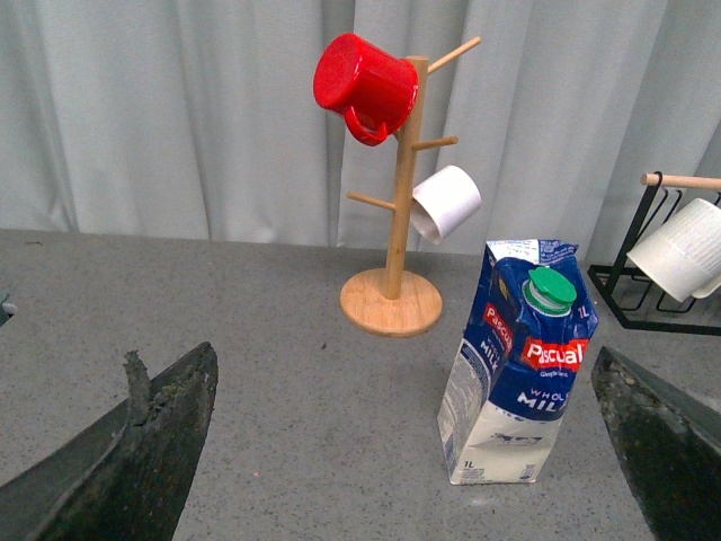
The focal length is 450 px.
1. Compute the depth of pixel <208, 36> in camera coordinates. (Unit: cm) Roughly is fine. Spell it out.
fifty-five centimetres
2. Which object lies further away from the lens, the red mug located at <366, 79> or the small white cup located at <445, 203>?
the small white cup
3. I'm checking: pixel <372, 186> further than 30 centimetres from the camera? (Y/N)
Y
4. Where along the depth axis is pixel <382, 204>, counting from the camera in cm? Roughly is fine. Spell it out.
forty-nine centimetres
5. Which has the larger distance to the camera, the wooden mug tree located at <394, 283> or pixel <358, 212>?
pixel <358, 212>
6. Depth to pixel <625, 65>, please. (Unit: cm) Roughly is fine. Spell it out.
fifty-six centimetres
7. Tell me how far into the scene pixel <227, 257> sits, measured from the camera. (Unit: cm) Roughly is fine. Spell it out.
sixty-five centimetres
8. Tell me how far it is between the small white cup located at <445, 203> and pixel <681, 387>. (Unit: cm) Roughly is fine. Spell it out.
thirty-three centimetres
